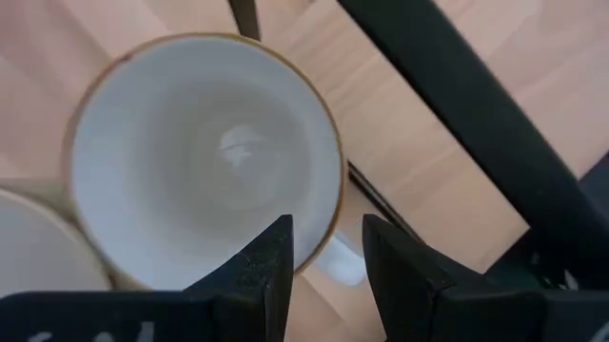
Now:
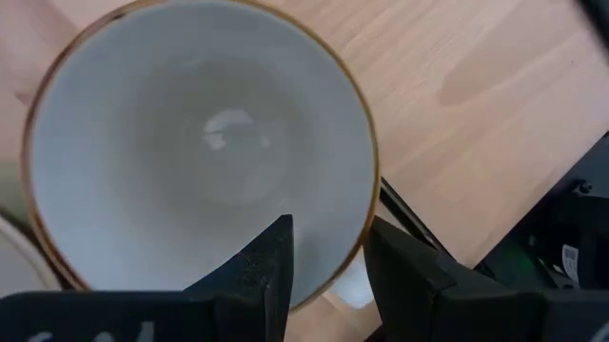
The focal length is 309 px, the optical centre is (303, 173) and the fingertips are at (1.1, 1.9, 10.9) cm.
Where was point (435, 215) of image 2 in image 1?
[434, 230]
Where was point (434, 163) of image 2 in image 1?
[432, 182]
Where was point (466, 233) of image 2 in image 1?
[465, 248]
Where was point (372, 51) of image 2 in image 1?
[372, 82]
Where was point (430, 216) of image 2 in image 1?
[430, 234]
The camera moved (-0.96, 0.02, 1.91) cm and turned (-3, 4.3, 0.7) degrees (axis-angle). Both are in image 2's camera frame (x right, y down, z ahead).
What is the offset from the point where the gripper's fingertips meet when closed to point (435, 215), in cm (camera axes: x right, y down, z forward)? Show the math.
Same point in image 1: (434, 230)
Lens distortion: small
With the camera's turn undone = (434, 230) rotated by (3, -4.3, -0.7) degrees = (407, 211)
Shift in x = 407 − 435 = -28 px
Pixels from centre = 407 − 303 = 104 px
Depth = (focal length × move right − pixels from centre × move ahead) ÷ shift = (309 × (-0.96) − 104 × 1.91) ÷ (-28) = (-296.64 − 198.64) ÷ (-28) = -495.28 ÷ (-28) = 17.7 cm
Right of the camera = (x − centre x) × depth ÷ focal length = (435 − 303) × 17.7 ÷ 309 = 7.6 cm
Down from the camera = (y − centre y) × depth ÷ focal length = (215 − 173) × 17.7 ÷ 309 = 2.4 cm
Offset = (right, down, depth) − fingertips = (7.6, 2.4, 17.7) − (1.1, 1.9, 10.9) = (6.5, 0.5, 6.8) cm
Would the fingertips close on that exact spot? no
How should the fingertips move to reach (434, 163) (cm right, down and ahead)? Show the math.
Same point in image 1: (432, 182)
Lens distortion: small
With the camera's turn undone = (432, 182) rotated by (3, -4.3, -0.7) degrees = (406, 164)
Shift in x = 406 − 434 = -28 px
Pixels from centre = 406 − 303 = 103 px
Depth = (focal length × move right − pixels from centre × move ahead) ÷ shift = (309 × (-0.96) − 103 × 1.91) ÷ (-28) = (-296.64 − 196.73) ÷ (-28) = -493.37 ÷ (-28) = 17.6 cm
Right of the camera = (x − centre x) × depth ÷ focal length = (434 − 303) × 17.6 ÷ 309 = 7.5 cm
Down from the camera = (y − centre y) × depth ÷ focal length = (163 − 173) × 17.6 ÷ 309 = -0.6 cm
Offset = (right, down, depth) − fingertips = (7.5, -0.6, 17.6) − (1.1, 1.9, 10.9) = (6.4, -2.5, 6.7) cm
Would the fingertips close on that exact spot? no
